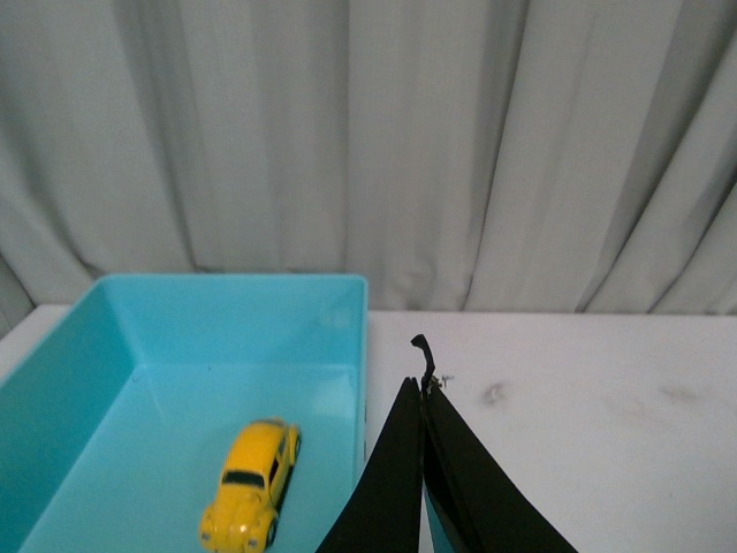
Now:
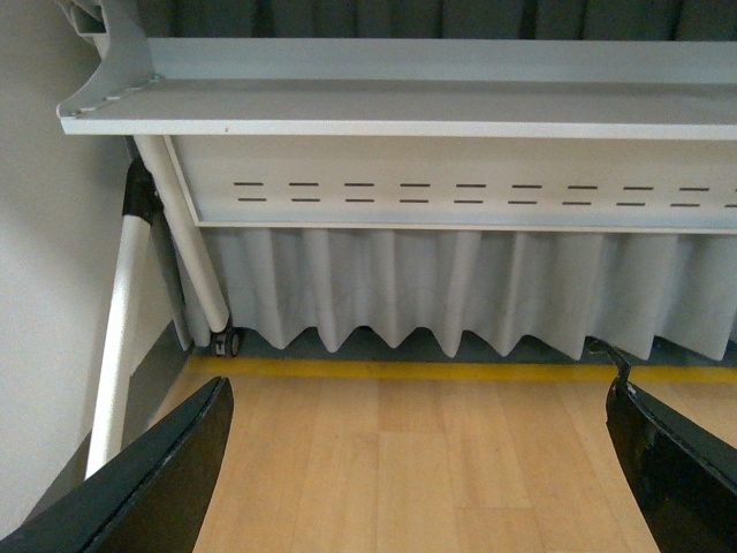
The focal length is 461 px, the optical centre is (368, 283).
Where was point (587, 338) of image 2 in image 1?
hidden
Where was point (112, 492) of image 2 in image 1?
on the gripper
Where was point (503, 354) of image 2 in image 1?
hidden
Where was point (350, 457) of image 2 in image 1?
hidden
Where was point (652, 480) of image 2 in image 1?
on the gripper
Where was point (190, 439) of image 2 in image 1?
on the gripper
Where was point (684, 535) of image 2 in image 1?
on the gripper
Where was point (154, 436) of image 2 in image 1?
on the gripper
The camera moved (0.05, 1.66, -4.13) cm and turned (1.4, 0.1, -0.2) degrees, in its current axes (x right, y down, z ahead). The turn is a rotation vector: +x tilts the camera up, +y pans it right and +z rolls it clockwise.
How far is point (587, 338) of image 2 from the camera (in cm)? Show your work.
In image 1: hidden, so can't triangulate
Depth ≈ 93.7 cm
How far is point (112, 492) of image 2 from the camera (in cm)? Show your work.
In image 1: it moves with the camera, so can't triangulate
Depth ≈ 6.6 cm
